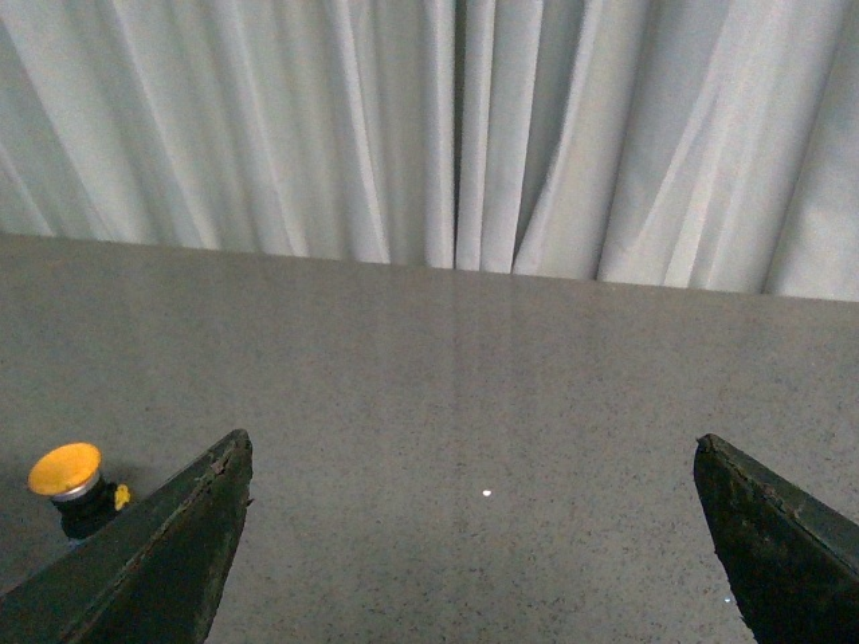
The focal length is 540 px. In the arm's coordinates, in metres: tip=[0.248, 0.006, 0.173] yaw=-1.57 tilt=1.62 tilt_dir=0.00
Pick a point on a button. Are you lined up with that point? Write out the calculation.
Button: at (69, 485)
Where the gripper would land if lowered straight down: below the picture
Error right in the picture ≈ -0.225 m
Error up in the picture ≈ 0.154 m
Picture right, in the arm's axes = (cos(yaw), sin(yaw)) = (cos(-1.57), sin(-1.57)) = (0.001, -1.000)
Picture up, in the arm's axes = (-sin(yaw), cos(yaw)) = (1.000, 0.001)
Move = error right · picture right + error up · picture up = -0.225 · (0.001, -1.000) + 0.154 · (1.000, 0.001) = (0.154, 0.225) m
Target = tip + move = (0.248, 0.006) + (0.154, 0.225) = (0.402, 0.231) m
Distance to move = √(0.154² + 0.225²) = 0.273 m
Lined up (within 0.02 m)? 0.273 ≥ 0.02, so no
